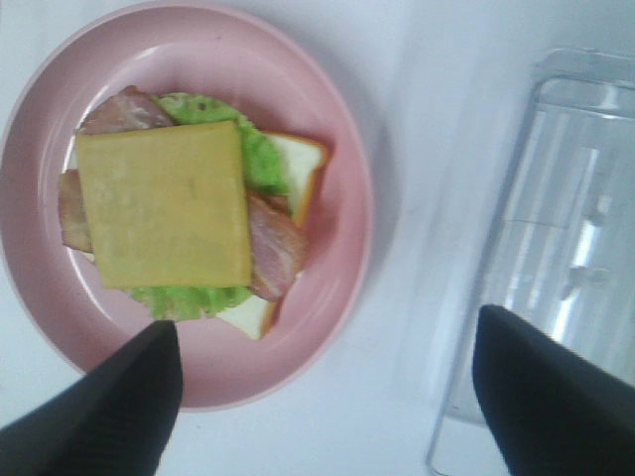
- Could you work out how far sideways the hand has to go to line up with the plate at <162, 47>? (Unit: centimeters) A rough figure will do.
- left: 8 centimeters
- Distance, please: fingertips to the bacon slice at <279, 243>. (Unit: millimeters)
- about 118 millimeters
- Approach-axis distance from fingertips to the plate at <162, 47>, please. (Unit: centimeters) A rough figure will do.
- about 17 centimeters
